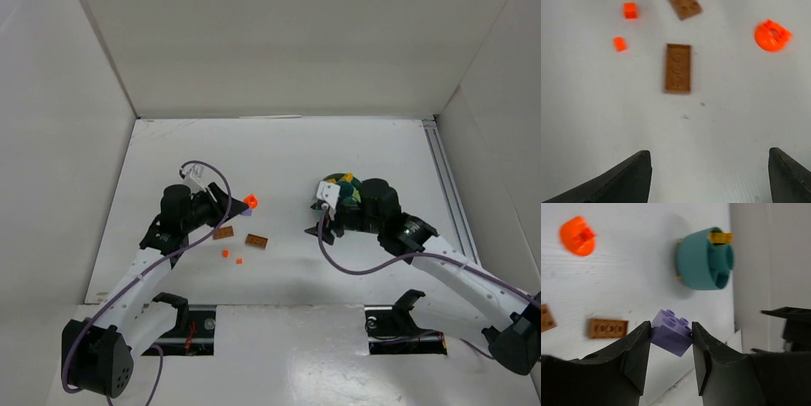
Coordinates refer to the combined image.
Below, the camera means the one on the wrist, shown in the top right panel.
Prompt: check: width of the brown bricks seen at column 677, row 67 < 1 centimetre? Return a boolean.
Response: False

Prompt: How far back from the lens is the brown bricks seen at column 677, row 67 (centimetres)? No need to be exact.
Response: Its depth is about 37 centimetres.

